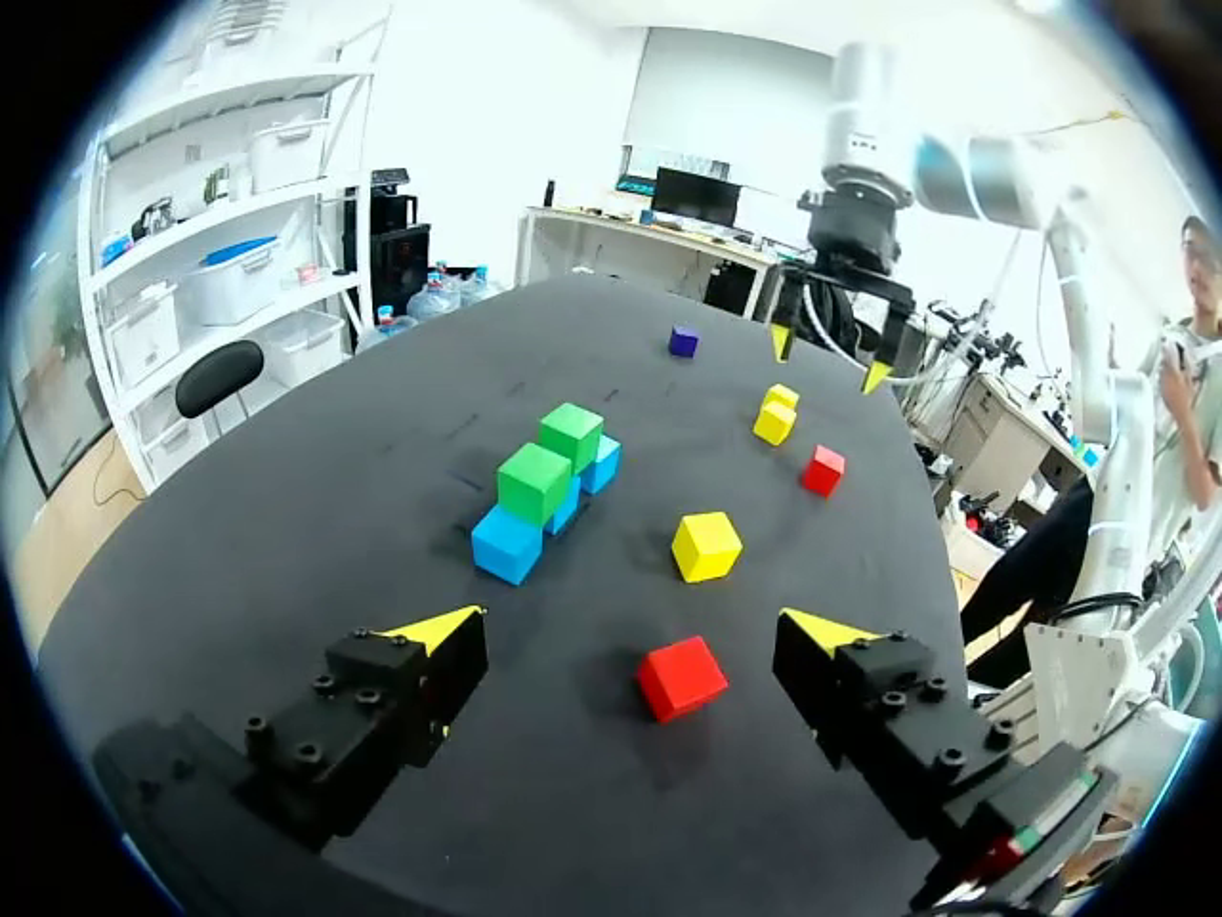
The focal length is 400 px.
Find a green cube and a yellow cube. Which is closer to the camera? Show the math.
Green cube: at (531, 478), depth ≈ 20.7 cm
Yellow cube: at (707, 545), depth ≈ 23.2 cm
Compare the depths: 20.7 < 23.2
Closer: green cube
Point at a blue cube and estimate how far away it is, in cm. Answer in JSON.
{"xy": [506, 545], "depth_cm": 20.5}
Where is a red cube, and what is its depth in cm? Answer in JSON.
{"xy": [680, 677], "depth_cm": 16.6}
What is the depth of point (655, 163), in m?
2.640
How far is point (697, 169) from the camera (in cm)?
253.5
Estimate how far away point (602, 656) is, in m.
0.197
